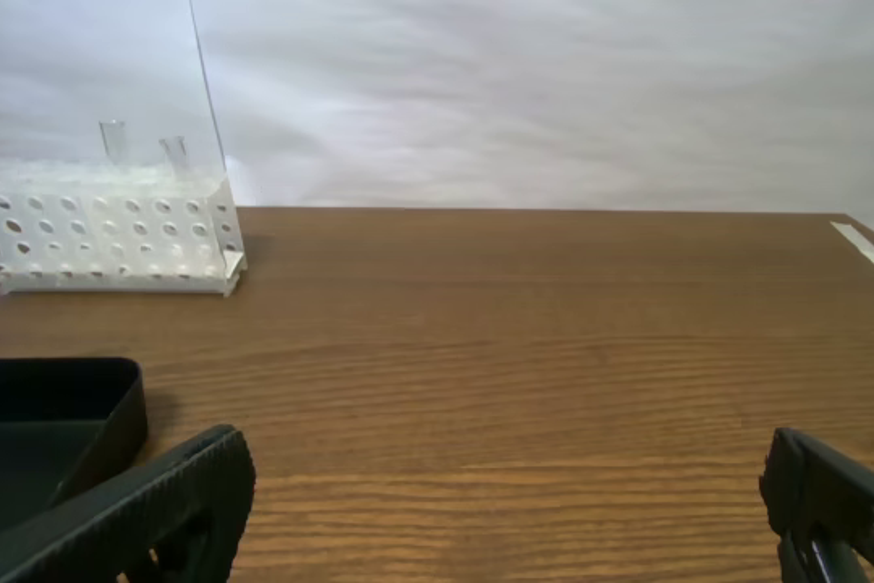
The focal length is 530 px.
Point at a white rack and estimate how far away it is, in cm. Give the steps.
Location: (99, 227)
Opposite edges: (117, 289), (118, 168)
Size in pixels = √((118 − 117)² + (289 − 168)²) = 121 px
Physical size ≈ 9.7 cm
Depth = focal length × physical size ÷ size in pixels = 530 × 9.7 ÷ 121 = 42.5 cm
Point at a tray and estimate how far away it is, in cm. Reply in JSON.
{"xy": [67, 402], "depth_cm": 30.6}
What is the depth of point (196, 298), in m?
0.435
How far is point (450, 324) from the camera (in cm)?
42.8
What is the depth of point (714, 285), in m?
0.512
